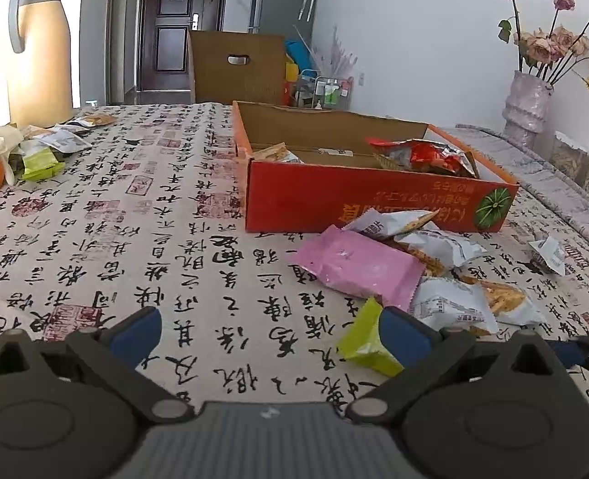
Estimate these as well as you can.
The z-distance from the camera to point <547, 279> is 31 cm.
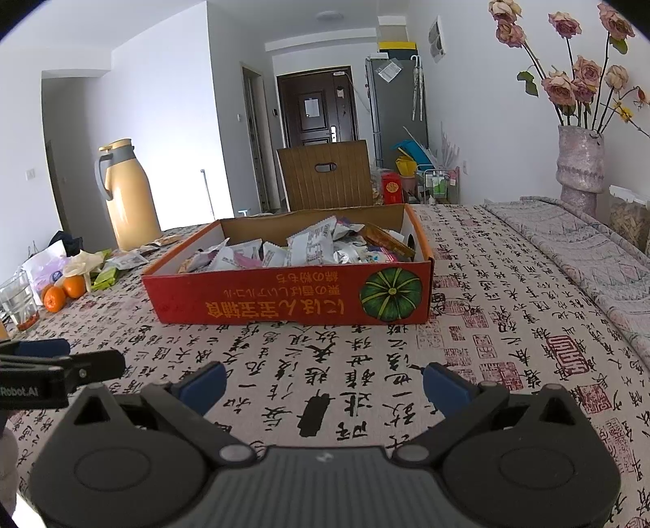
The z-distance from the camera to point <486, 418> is 7 cm.
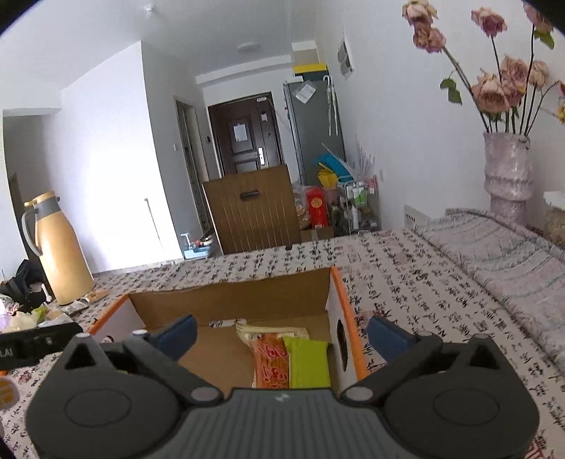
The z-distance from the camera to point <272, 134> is 427 cm.
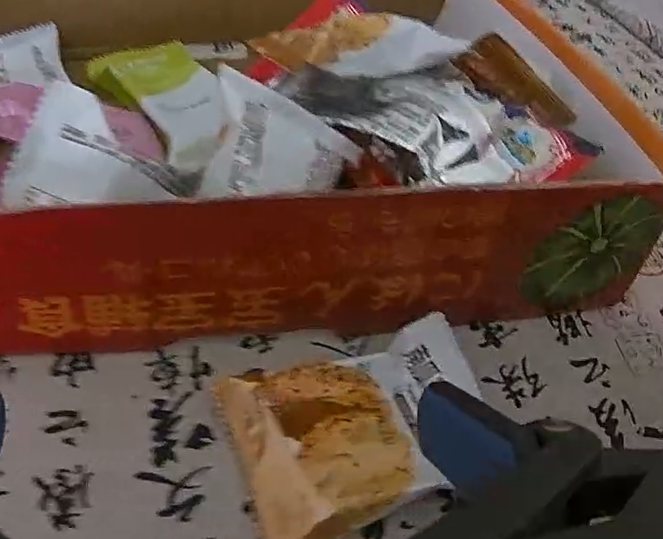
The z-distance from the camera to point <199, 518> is 17 cm.
